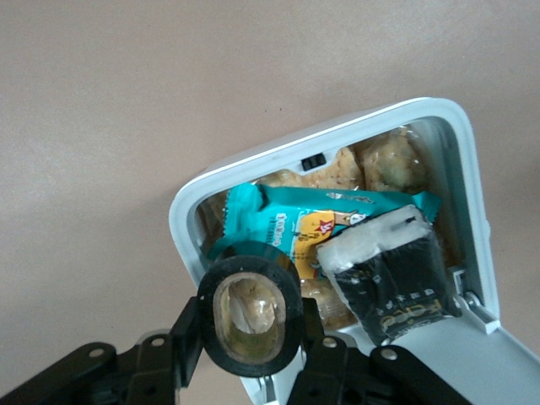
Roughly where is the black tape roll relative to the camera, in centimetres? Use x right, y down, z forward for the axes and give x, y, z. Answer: [-0.7, 2.4, 13.5]
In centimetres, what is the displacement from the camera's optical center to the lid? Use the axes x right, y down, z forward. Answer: [10.8, 7.9, 17.4]
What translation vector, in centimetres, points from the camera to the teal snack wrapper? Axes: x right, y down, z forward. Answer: [0.8, 0.6, 15.8]
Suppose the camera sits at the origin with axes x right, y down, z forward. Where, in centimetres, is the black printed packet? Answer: [4.9, 2.5, 14.4]
